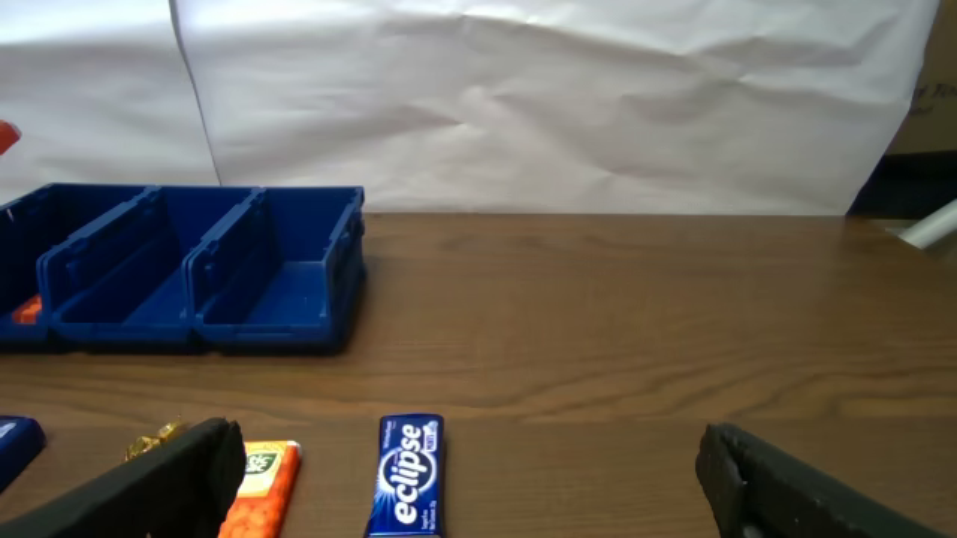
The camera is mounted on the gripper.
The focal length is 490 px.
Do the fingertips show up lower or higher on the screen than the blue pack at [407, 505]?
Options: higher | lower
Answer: higher
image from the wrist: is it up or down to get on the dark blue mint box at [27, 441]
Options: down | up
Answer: down
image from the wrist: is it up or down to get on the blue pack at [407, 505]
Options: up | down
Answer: down
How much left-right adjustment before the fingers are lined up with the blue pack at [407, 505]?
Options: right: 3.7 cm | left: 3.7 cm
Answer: left: 3.7 cm
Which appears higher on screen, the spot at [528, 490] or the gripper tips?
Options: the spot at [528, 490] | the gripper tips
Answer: the gripper tips
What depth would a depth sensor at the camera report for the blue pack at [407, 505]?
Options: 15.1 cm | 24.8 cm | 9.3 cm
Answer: 24.8 cm
